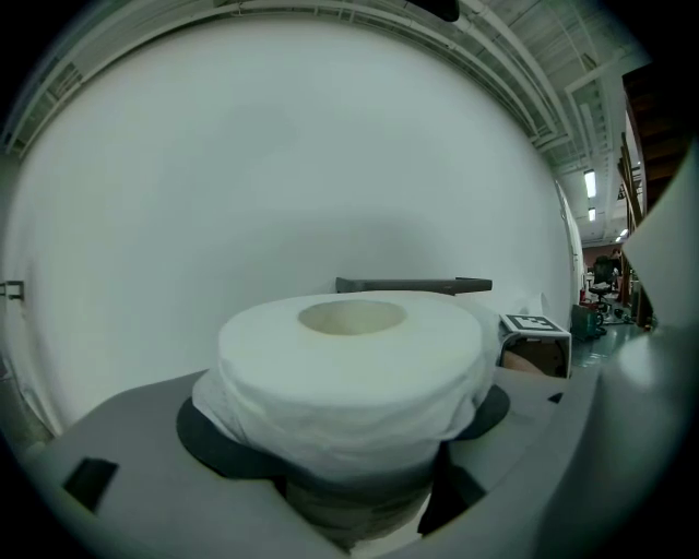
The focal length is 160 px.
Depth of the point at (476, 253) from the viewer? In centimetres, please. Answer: 39.4
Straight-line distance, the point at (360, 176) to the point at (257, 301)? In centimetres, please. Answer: 29.9
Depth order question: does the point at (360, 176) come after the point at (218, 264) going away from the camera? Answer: Yes
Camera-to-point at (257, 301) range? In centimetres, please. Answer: 23.9
